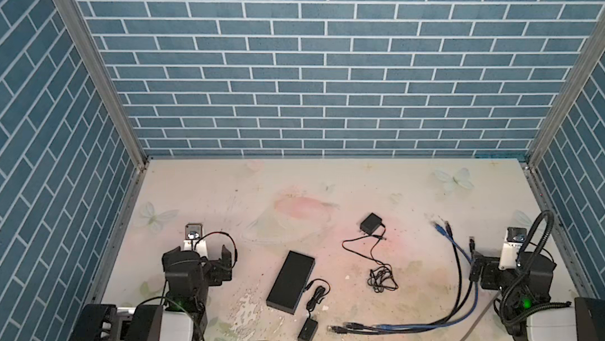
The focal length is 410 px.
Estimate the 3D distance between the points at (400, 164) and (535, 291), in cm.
58.8
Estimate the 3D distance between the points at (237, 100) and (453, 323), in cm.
77.6
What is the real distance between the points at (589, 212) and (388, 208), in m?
0.493
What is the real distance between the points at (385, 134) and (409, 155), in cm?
12.1
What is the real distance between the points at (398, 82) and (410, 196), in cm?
31.2
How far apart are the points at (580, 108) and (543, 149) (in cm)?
18.4
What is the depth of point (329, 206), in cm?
113.4
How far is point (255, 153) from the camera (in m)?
1.281
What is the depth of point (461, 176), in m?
1.216
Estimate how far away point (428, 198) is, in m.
1.164
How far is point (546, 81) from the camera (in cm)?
107.8
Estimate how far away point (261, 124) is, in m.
1.192
